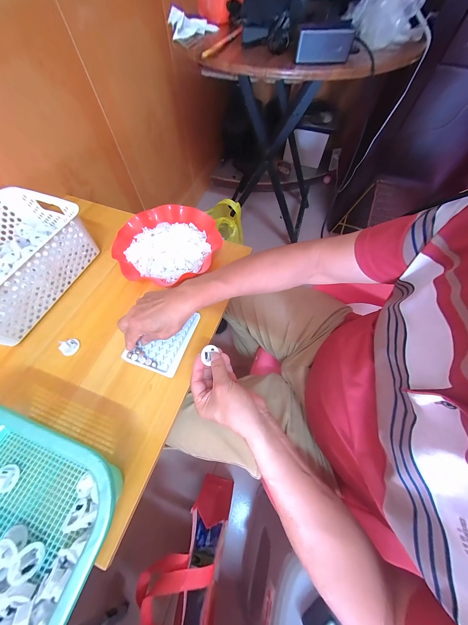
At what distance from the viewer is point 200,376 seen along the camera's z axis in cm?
32.0

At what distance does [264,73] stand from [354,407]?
769 mm

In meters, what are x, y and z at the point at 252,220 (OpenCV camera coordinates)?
(0.129, -0.656, 1.440)

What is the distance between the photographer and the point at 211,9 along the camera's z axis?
26.06 inches

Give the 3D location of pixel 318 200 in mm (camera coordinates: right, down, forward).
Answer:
(634, -837, 1517)

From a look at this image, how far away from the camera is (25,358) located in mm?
383

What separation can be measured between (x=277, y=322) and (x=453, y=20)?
100.3cm

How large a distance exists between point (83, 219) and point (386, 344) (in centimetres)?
73.5

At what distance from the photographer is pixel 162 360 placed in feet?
1.198

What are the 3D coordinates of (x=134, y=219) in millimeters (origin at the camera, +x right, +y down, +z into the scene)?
(-233, -218, 474)

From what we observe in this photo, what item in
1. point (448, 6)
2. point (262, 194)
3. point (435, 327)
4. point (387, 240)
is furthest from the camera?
point (262, 194)

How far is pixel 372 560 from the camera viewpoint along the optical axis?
0.223 m

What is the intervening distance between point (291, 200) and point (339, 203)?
46.5 cm

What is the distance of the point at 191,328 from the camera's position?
1.303 ft

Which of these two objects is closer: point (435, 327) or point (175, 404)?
point (435, 327)

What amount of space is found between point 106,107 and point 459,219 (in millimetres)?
1157

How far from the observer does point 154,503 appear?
2.161 feet

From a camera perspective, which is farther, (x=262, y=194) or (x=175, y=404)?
(x=262, y=194)

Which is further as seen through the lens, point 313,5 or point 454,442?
point 313,5

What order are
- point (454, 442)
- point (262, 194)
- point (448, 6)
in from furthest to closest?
point (262, 194) → point (448, 6) → point (454, 442)

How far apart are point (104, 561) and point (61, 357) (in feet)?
1.025

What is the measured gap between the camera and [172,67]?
809 mm

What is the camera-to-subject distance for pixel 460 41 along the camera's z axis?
2.045 ft
